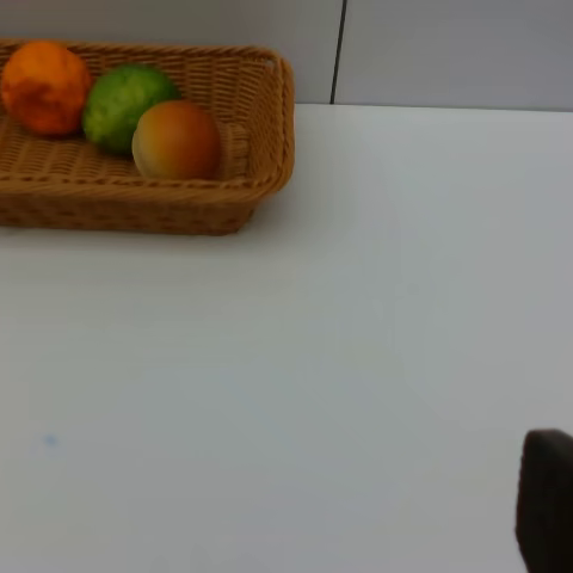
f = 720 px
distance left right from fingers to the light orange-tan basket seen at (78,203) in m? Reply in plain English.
Estimate: 0.104 meters left.
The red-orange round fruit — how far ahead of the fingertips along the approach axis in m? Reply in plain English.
0.432 meters or so.
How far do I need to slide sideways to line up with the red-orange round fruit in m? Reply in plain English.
Around 0.032 meters left.
